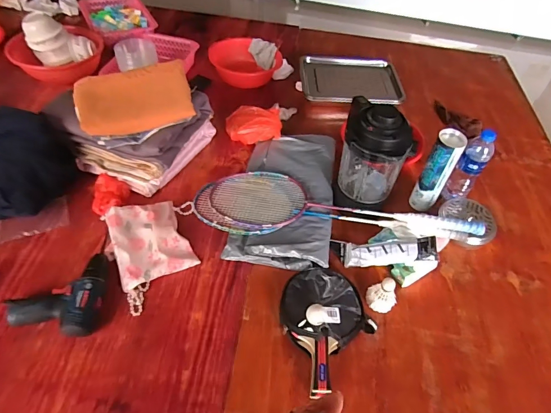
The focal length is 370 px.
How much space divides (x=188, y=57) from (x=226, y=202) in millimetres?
676

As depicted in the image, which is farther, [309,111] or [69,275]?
[309,111]

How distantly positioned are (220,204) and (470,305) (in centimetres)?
61.5

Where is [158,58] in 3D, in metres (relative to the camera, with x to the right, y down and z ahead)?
(-0.373, -0.481, 1.257)

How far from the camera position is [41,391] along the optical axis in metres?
0.691

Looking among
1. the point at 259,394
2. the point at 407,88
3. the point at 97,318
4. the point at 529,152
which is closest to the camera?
the point at 259,394

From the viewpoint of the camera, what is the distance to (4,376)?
70.8 centimetres

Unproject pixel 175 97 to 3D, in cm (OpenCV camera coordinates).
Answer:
(-23.7, -26.4, 93.1)

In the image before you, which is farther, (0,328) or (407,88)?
(407,88)

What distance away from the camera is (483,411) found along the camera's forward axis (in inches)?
25.93

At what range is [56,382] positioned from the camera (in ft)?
2.300

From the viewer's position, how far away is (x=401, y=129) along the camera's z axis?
30.06 inches

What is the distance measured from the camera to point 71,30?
4.102 ft

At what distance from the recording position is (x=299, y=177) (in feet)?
3.250

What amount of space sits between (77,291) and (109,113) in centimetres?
40.6

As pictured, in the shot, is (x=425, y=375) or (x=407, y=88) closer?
(x=425, y=375)

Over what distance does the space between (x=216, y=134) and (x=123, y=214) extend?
387mm

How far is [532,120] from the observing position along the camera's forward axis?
1.199 metres

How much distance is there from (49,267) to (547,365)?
1.055 metres

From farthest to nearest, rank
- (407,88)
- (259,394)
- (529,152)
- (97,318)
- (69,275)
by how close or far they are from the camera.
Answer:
(407,88) → (529,152) → (69,275) → (97,318) → (259,394)

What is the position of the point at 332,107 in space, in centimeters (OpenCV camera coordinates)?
(18.6, -32.0, 119.7)

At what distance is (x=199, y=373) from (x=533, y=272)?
31.15 inches

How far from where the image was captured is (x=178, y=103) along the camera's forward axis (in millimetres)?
926
